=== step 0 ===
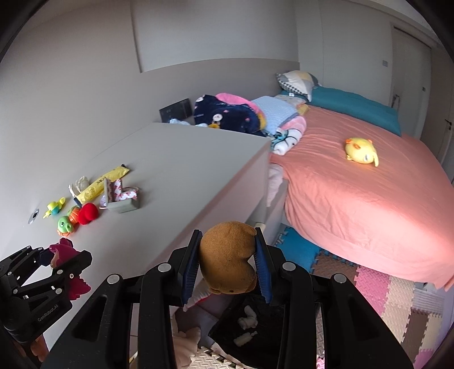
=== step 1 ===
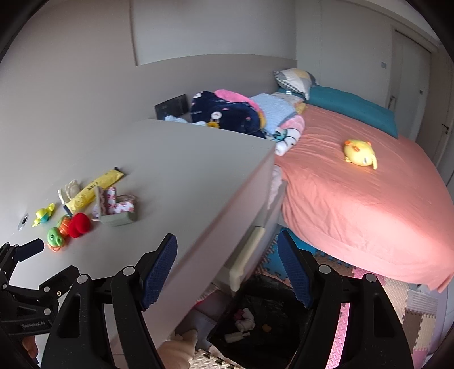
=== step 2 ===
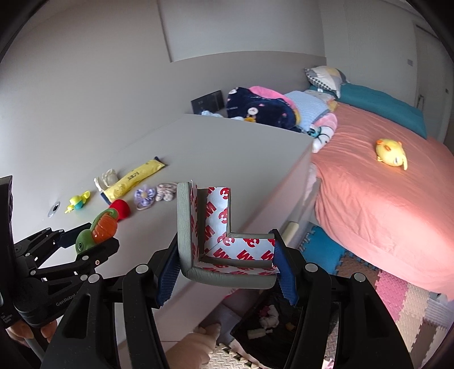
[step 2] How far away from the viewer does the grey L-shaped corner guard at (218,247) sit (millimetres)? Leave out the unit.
103

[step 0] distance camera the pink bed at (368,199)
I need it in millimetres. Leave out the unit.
574

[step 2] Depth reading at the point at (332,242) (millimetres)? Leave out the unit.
886

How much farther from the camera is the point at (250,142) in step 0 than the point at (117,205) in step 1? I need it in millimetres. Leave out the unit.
163

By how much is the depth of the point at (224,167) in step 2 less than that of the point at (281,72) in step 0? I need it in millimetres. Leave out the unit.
1210

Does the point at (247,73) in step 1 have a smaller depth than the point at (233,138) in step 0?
No

